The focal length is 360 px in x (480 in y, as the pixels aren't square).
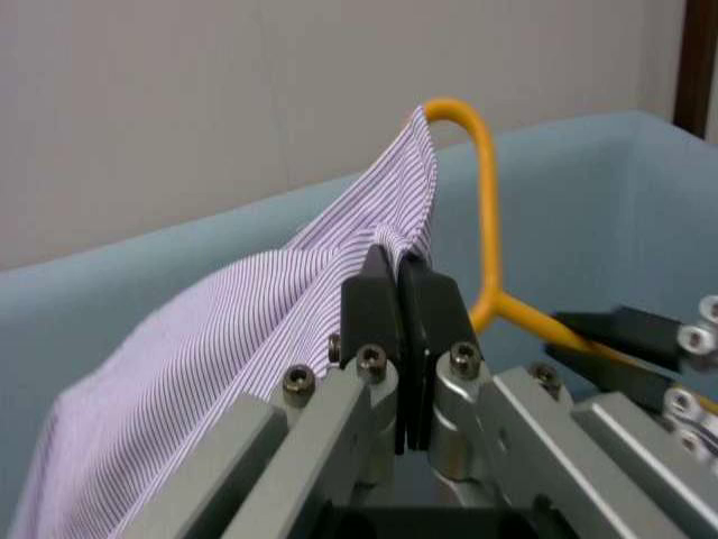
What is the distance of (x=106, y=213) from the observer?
615 mm

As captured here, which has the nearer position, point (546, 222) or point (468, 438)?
point (468, 438)

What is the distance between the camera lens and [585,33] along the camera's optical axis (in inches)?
26.59

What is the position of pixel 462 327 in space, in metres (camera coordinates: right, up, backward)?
(0.032, -0.013, -0.108)

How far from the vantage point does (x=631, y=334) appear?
19.6cm

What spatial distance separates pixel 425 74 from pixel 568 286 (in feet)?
1.242

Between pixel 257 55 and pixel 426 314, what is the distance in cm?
58.3

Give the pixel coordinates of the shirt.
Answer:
(224, 348)

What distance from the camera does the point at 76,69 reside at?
55.5 centimetres

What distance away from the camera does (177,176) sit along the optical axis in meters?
0.622

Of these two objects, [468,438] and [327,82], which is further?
[327,82]

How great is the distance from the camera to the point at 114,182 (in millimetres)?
607

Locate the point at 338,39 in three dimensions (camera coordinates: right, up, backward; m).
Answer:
(-0.030, 0.289, -0.607)

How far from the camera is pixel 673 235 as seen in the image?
55.3 cm

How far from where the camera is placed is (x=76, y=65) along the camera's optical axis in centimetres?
55.4

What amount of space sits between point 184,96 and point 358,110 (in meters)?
0.289

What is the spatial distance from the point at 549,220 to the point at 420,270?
1.910ft
